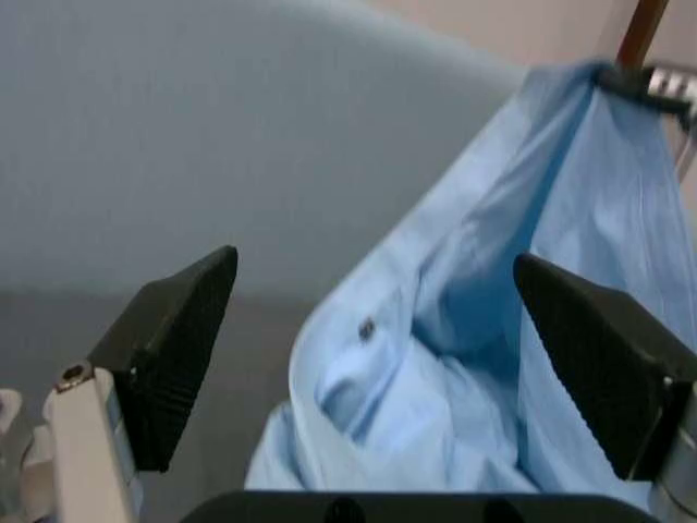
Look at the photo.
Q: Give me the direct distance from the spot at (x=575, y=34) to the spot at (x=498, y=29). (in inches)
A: It comes to 7.1 inches.
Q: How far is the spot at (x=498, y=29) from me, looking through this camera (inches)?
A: Roughly 24.9 inches.
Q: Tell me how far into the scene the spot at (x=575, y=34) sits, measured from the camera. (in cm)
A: 68.2 centimeters.
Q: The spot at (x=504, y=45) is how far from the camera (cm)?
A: Somewhere near 64.7 centimeters.
